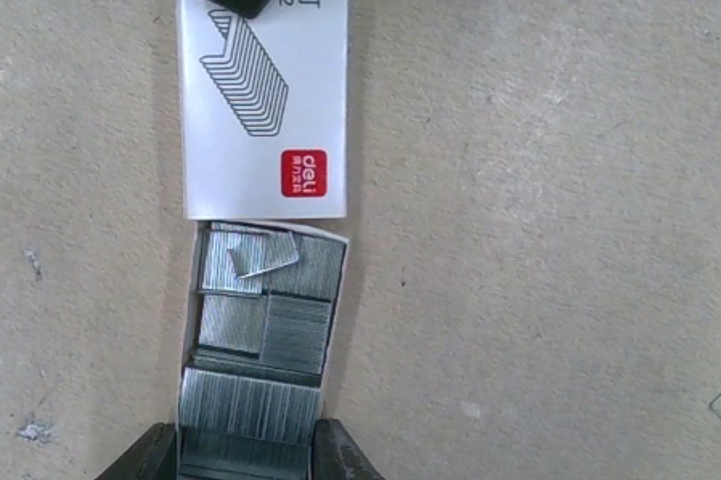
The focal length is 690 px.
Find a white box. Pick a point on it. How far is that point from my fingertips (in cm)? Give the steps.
Where the fingertips would meet: at (250, 436), depth ≈ 14.8 cm
White box: at (264, 65), depth ≈ 12.3 cm
Forward = object depth - fingertip depth = 12.3 - 14.8 = -2.5 cm
Right of the fingertips ≈ 0.4 cm
Down from the fingertips ≈ -7.0 cm
Distance = sqrt(forward^2 + right^2 + down^2) = sqrt((-2.5)^2 + 0.4^2 + (-7.0)^2) = 7.4 cm
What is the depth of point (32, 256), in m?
0.143
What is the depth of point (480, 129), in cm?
14.3
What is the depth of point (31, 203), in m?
0.141
